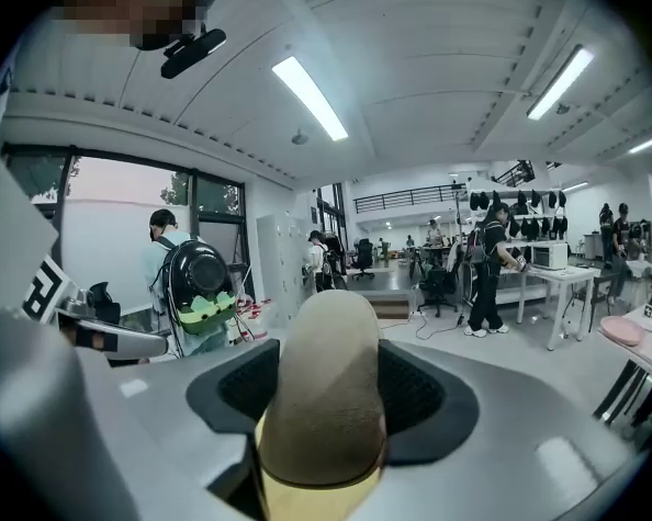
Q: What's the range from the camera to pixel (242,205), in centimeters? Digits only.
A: 268.9
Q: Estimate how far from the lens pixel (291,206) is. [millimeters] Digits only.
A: 3562
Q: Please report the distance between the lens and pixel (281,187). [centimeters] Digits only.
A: 328.6
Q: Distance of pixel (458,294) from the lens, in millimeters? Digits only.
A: 2385
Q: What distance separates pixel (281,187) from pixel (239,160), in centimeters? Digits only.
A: 114.3
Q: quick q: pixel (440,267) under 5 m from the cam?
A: yes
